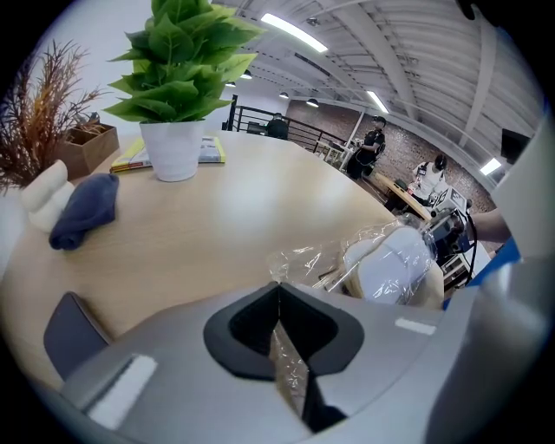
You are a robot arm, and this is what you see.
### Where along the depth axis is the surface at [360, 208], counting from the camera? Give it in cm.
about 32 centimeters

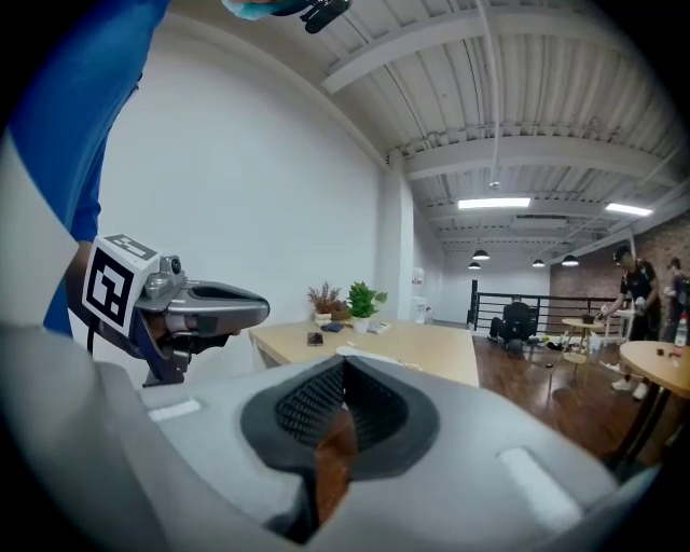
### Where along the depth axis is the surface at [424, 368], counting from the camera? Give it in cm.
about 52 centimeters

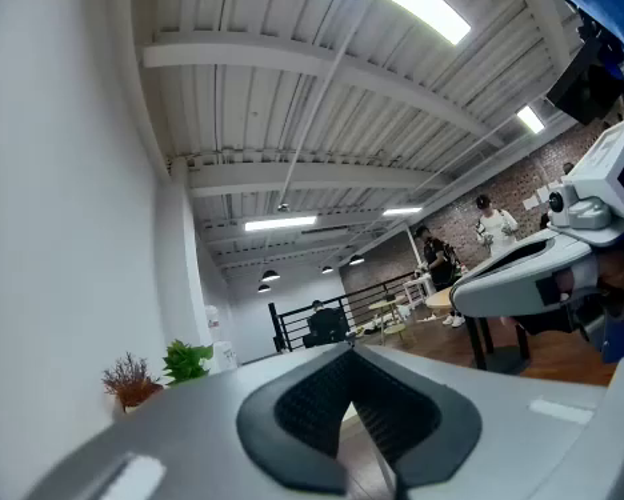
### Where along the depth axis is the surface at [198, 166], counting from the camera? Give it in cm.
about 230 centimeters

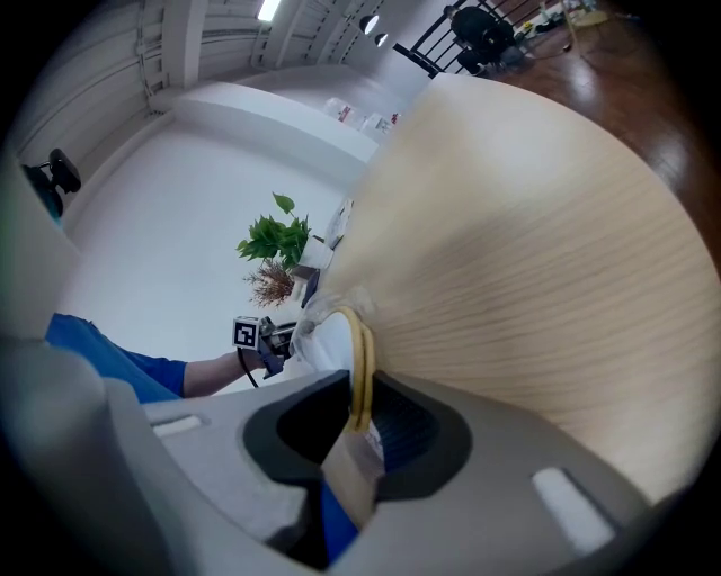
### Where along the depth axis is the surface at [286, 201], counting from the camera? Give it in cm.
about 46 centimeters

